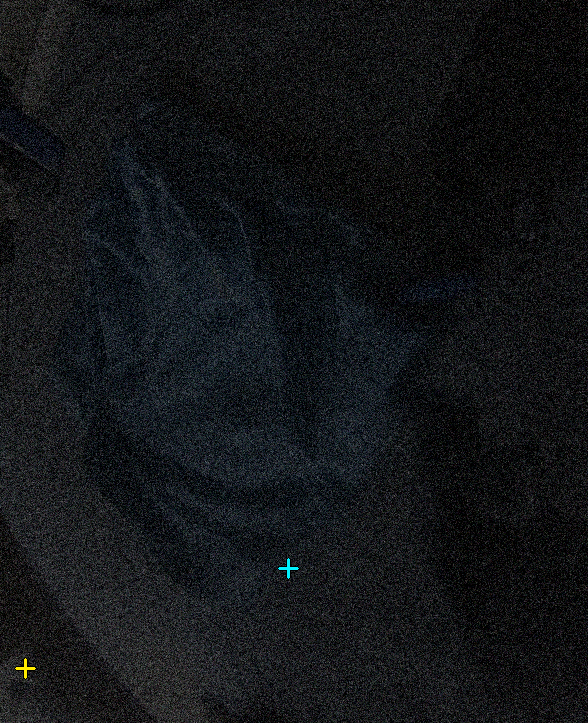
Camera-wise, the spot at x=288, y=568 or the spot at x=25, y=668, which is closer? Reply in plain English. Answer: The spot at x=288, y=568 is closer to the camera.
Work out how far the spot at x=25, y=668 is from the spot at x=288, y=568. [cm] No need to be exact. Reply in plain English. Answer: Roughly 175cm in a straight line.
